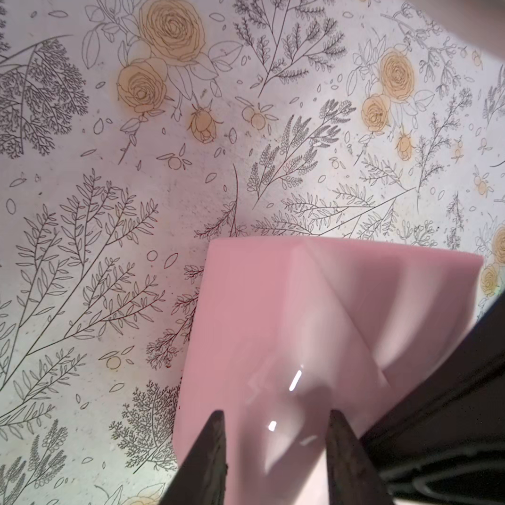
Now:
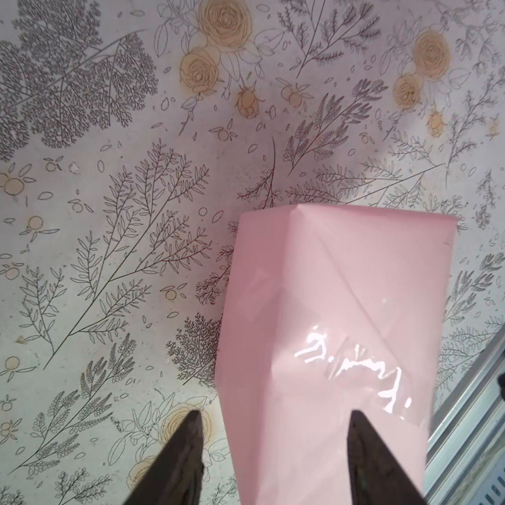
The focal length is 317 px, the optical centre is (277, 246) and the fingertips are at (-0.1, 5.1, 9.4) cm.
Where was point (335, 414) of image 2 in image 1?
out of view
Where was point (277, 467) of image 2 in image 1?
out of view
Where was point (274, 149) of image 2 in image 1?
[236, 177]
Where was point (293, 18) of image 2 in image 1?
[252, 31]
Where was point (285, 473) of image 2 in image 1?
out of view
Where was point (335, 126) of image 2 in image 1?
[303, 150]
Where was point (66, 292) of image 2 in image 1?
out of view
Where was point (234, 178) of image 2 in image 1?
[189, 213]
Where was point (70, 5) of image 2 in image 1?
out of view
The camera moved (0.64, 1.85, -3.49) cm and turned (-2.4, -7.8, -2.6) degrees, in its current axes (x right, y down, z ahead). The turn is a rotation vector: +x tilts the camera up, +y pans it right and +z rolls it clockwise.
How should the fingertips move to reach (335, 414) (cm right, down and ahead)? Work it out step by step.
In image 1: out of view, so can't triangulate
Depth ≈ 12.9 cm
Right of the camera ≈ 2.4 cm
Down from the camera ≈ 6.4 cm
From the fingertips = (right, down, depth) - fingertips = (2.4, 6.4, 12.9) - (-0.1, 5.1, 9.4) = (2.5, 1.3, 3.5) cm
Would the fingertips close on that exact spot? no
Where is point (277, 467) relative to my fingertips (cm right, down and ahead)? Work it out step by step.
In image 1: out of view, so can't triangulate
Depth ≈ 12.5 cm
Right of the camera ≈ 0.0 cm
Down from the camera ≈ 8.1 cm
From the fingertips = (right, down, depth) - fingertips = (0.0, 8.1, 12.5) - (-0.1, 5.1, 9.4) = (0.1, 3.0, 3.1) cm
Would the fingertips close on that exact spot? no
